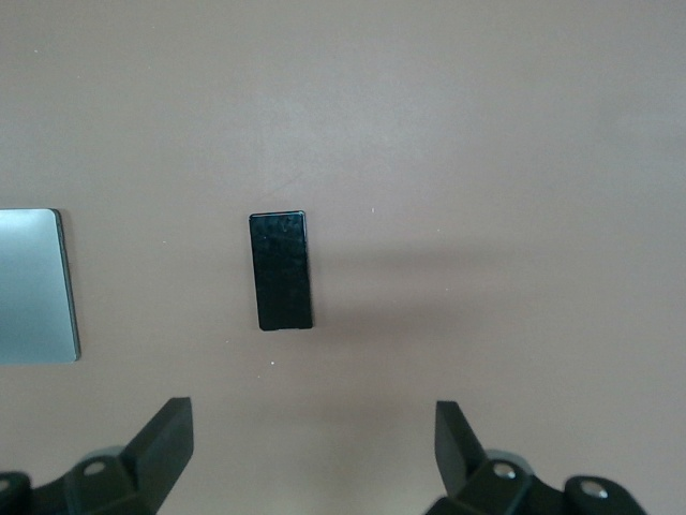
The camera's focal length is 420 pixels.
How much jaw opening does the phone at column 277, row 233 require?
(1) 4 cm
(2) 12 cm
(3) 7 cm
(4) 21 cm
=> 3
What is the true length of the phone at column 277, row 233, not its size in pixels?
(1) 16 cm
(2) 11 cm
(3) 23 cm
(4) 7 cm
=> 1
What's the distance to the phone at column 277, row 233 from the camera position?
(1) 22 cm
(2) 54 cm
(3) 14 cm
(4) 35 cm
=> 2
